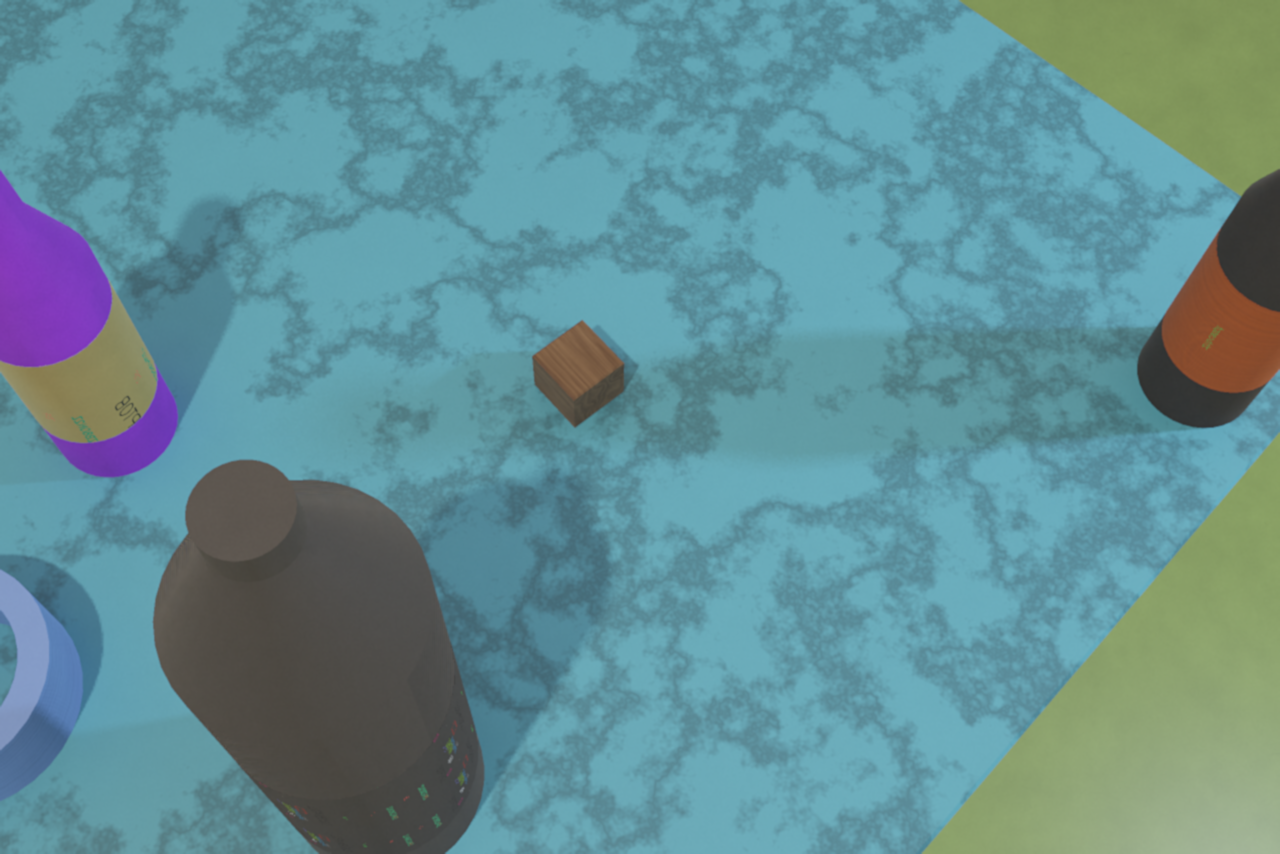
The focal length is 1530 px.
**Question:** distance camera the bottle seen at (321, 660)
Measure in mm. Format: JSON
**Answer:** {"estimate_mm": 450}

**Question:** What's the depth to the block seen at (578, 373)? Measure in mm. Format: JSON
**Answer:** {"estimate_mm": 750}

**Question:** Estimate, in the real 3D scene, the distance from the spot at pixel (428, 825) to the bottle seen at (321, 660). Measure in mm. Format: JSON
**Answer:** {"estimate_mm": 194}

